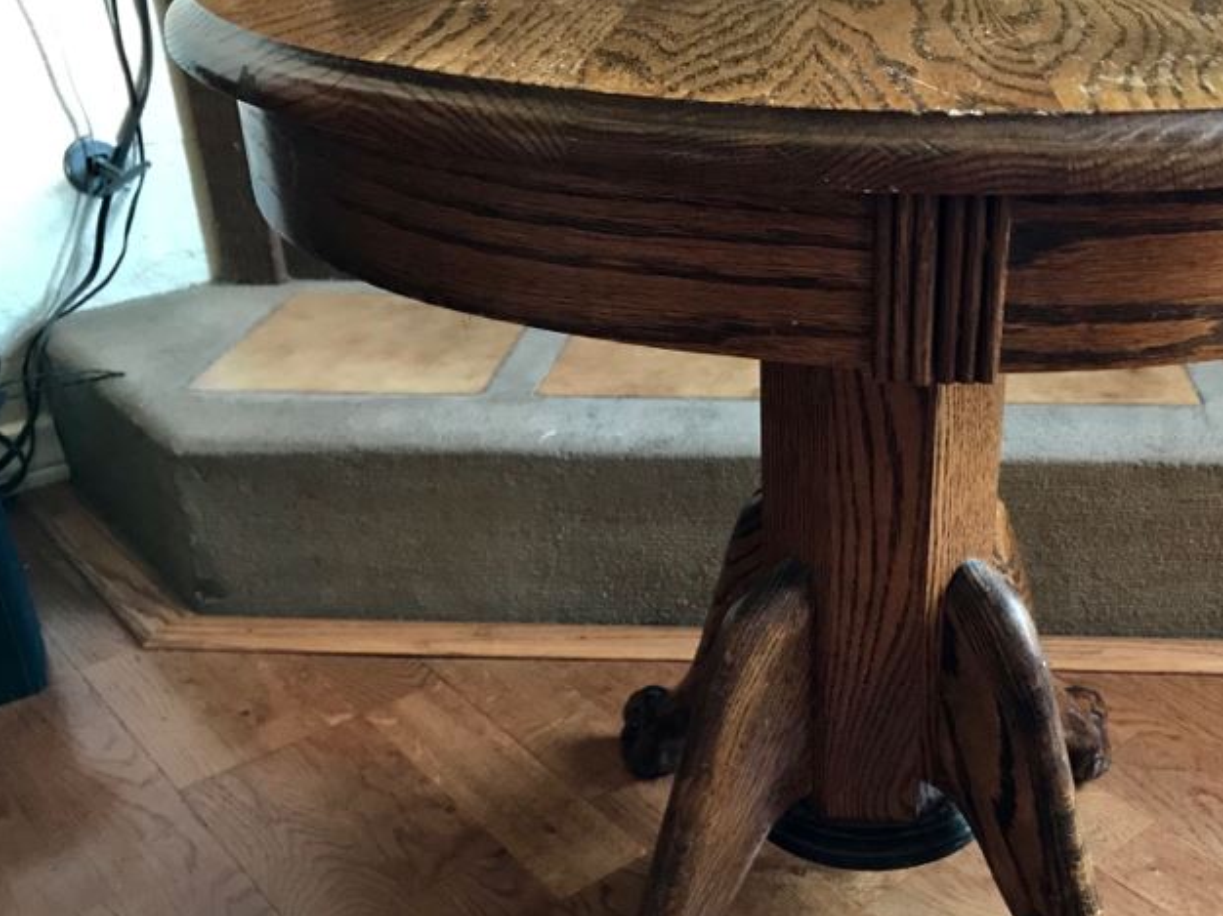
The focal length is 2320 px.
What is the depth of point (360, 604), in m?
1.731
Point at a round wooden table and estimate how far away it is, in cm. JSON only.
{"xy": [891, 301], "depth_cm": 96.8}
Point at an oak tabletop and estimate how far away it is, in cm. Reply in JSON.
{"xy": [921, 36], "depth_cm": 104.8}
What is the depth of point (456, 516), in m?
1.686
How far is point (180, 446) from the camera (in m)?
1.671
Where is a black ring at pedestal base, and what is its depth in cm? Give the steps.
Pixel: (872, 838)
Edges: (768, 840), (973, 836)
Span in pixels = √((973 - 768)² + (840 - 836)²) = 205 px
Actual span ≈ 12.6 cm
Distance = focal length × actual span / span in pixels = 2320 × 12.6 / 205 = 142.6 cm
